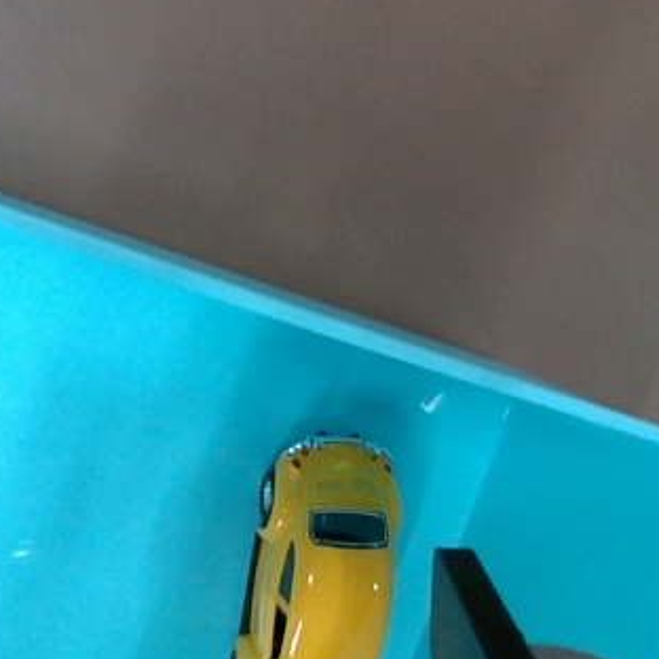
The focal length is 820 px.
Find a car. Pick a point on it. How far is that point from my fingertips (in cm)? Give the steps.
Where the fingertips would meet: at (193, 563), depth: about 16.4 cm
Car: at (307, 655), depth: about 23.7 cm
Forward = object depth - fingertip depth = 23.7 - 16.4 = 7.3 cm
Right of the fingertips: about 2.8 cm
Down from the fingertips: about 5.4 cm
Total distance = sqrt(forward^2 + right^2 + down^2) = sqrt(7.3^2 + 2.8^2 + 5.4^2) = 9.5 cm
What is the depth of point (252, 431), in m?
0.28
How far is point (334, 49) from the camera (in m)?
0.27
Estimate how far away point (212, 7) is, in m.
0.26
